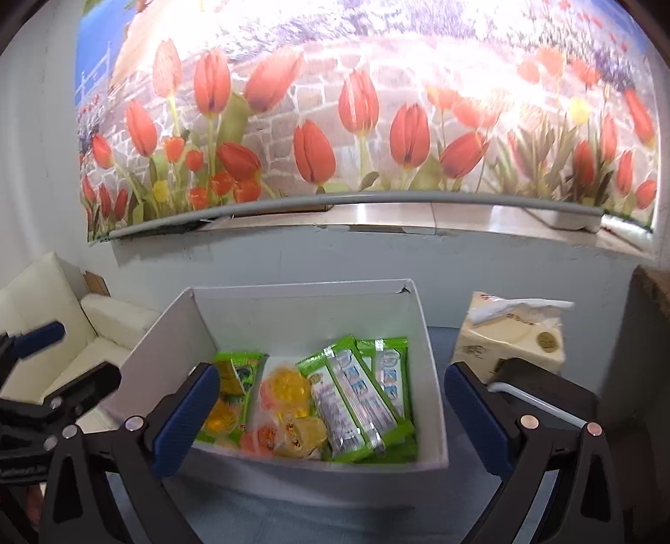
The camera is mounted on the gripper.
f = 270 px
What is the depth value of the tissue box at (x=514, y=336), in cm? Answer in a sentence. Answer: In camera coordinates, the tissue box at (x=514, y=336) has a depth of 24.2 centimetres.
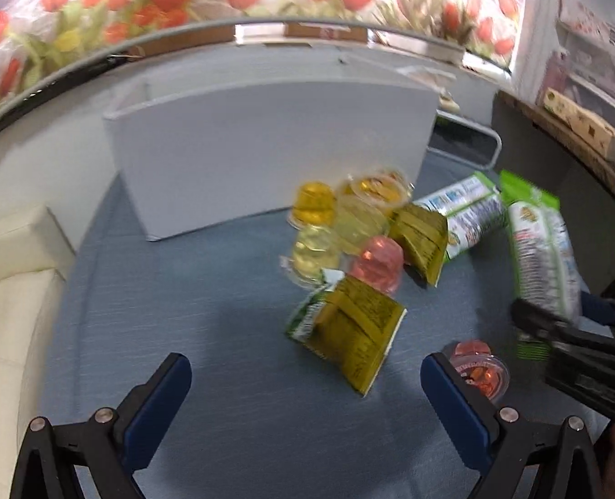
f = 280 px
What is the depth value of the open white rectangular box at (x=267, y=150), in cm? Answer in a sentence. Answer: In camera coordinates, the open white rectangular box at (x=267, y=150) has a depth of 20.8 centimetres.
